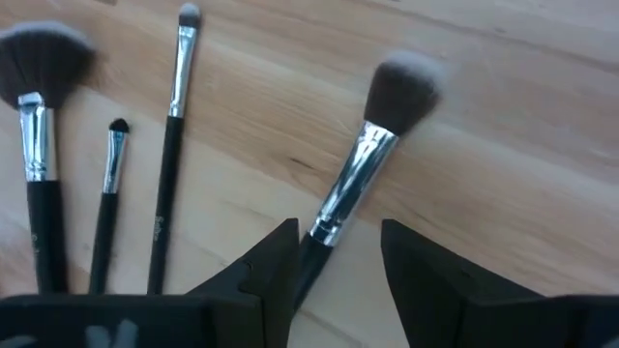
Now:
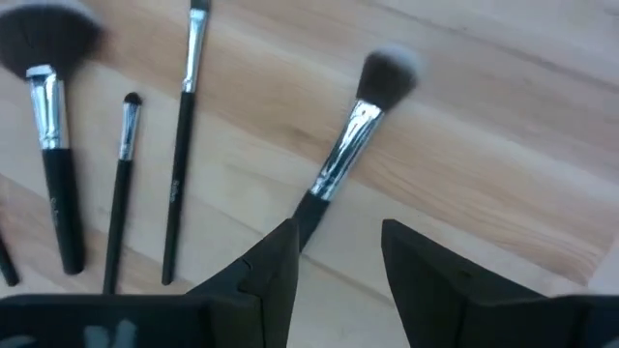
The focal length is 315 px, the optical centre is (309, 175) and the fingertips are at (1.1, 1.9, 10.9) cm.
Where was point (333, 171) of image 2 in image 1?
[336, 210]
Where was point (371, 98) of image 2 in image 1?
[382, 119]
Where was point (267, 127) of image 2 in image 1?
[262, 155]
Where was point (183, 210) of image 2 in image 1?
[169, 249]
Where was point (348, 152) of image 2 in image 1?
[354, 186]
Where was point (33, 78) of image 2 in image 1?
[23, 107]
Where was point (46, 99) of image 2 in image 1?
[35, 127]
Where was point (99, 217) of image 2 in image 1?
[83, 255]
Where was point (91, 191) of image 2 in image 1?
[76, 227]
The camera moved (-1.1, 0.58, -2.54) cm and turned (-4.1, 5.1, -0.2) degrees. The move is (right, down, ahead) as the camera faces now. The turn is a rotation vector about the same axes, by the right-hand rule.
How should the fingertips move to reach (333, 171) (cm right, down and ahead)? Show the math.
Match in image 1: (336, 210)
Lens distortion: small
Without the rotation = (336, 210) rotated by (4.1, -5.1, 0.2) degrees = (308, 187)
Parallax in x = 308 - 333 = -25 px
Pixels from centre = 308 - 309 = -1 px
Depth = (focal length * move right - pixels from centre * move ahead) / parallax = (315 * (-1.1) - (-1) * (-2.54)) / (-25) = (-346.5 - 2.54) / (-25) = -349.04 / (-25) = 14.0 cm
Right of the camera = (x - centre x) * depth / focal length = (333 - 309) * 14.0 / 315 = 1.1 cm
Down from the camera = (y - centre y) * depth / focal length = (171 - 175) * 14.0 / 315 = -0.2 cm
Offset = (right, down, depth) - fingertips = (1.1, -0.2, 14.0) - (1.1, 1.9, 10.9) = (0.0, -2.1, 3.1) cm
Is that point where the fingertips would close? no
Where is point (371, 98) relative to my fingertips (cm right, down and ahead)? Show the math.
Match in image 1: (382, 119)
Lens distortion: small
Without the rotation = (382, 119) rotated by (4.1, -5.1, 0.2) degrees = (354, 97)
Parallax in x = 354 - 371 = -17 px
Pixels from centre = 354 - 309 = 45 px
Depth = (focal length * move right - pixels from centre * move ahead) / parallax = (315 * (-1.1) - 45 * (-2.54)) / (-17) = (-346.5 - (-114.3)) / (-17) = -232.2 / (-17) = 13.7 cm
Right of the camera = (x - centre x) * depth / focal length = (371 - 309) * 13.7 / 315 = 2.7 cm
Down from the camera = (y - centre y) * depth / focal length = (98 - 175) * 13.7 / 315 = -3.3 cm
Offset = (right, down, depth) - fingertips = (2.7, -3.3, 13.7) - (1.1, 1.9, 10.9) = (1.6, -5.2, 2.8) cm
Is that point where the fingertips would close? no
